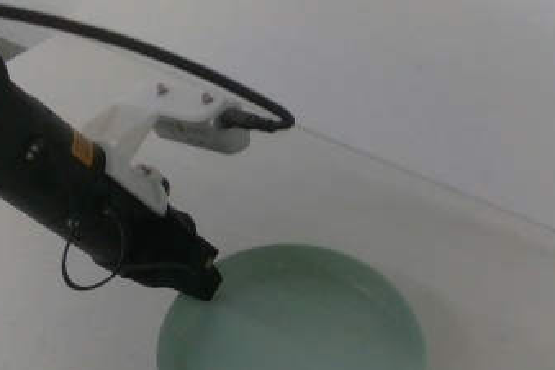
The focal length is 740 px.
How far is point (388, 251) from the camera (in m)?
0.63
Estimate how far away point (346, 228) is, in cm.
64.7
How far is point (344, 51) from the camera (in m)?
0.65
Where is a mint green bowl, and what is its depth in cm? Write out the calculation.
Location: (293, 357)
Endpoints: (157, 364), (424, 364)
Size in pixels = 424 - 157 = 267 px
Actual size: about 19.2 cm
Depth = focal length * actual size / size in pixels = 740 * 19.2 / 267 = 53.2 cm
